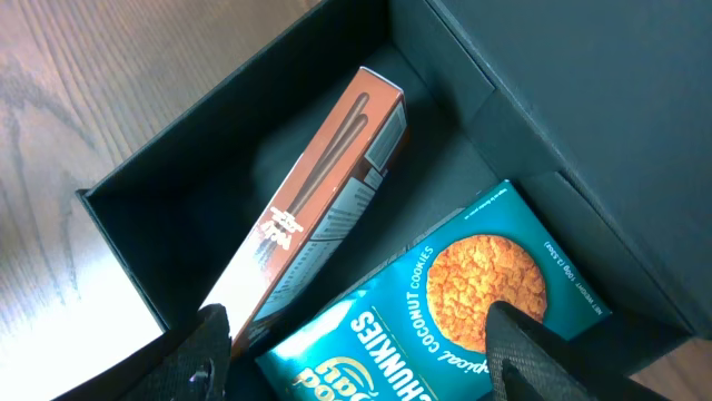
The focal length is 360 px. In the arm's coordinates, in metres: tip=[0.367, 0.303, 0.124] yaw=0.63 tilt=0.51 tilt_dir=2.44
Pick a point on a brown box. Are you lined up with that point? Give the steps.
Brown box: pixel (319, 201)
Where the gripper would land: (376, 278)
Error right in the image ~ -0.025 m
Error up in the image ~ 0.038 m
Image right, in the arm's axes = (cos(yaw), sin(yaw)) = (cos(0.63), sin(0.63)) = (0.808, 0.589)
Image up, in the arm's axes = (-sin(yaw), cos(yaw)) = (-0.589, 0.808)
Move = error right * image right + error up * image up = -0.025 * (0.808, 0.589) + 0.038 * (-0.589, 0.808) = (-0.043, 0.016) m
New position = tip + move = (0.367, 0.303) + (-0.043, 0.016) = (0.324, 0.319) m
Distance to move = sqrt((-0.043)**2 + 0.016**2) = 0.046 m
Lined up (within 0.02 m)? 0.046 >= 0.02, so no
